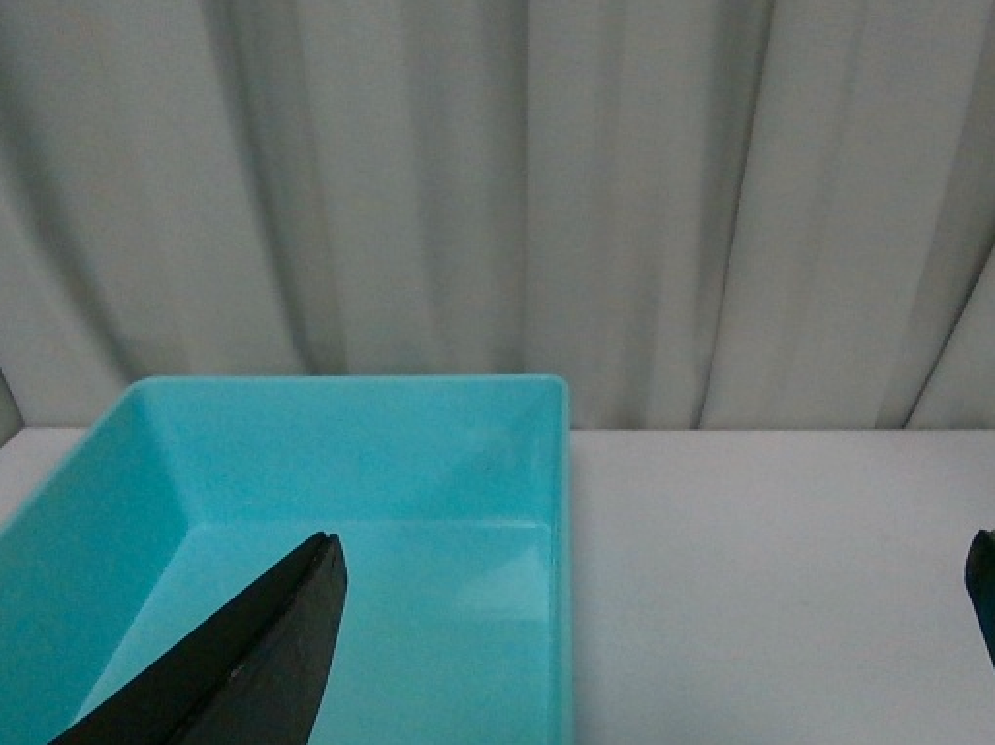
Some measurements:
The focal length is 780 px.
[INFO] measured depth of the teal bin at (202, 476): 0.456 m
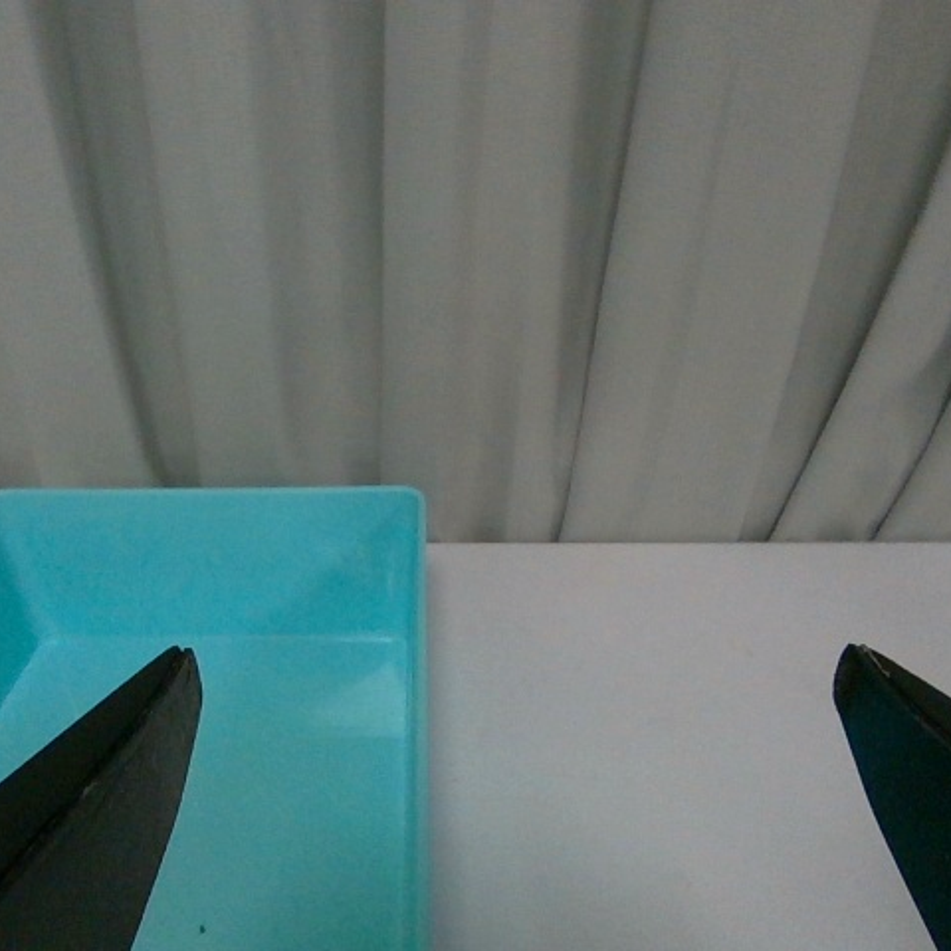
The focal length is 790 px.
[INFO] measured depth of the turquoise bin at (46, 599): 0.459 m
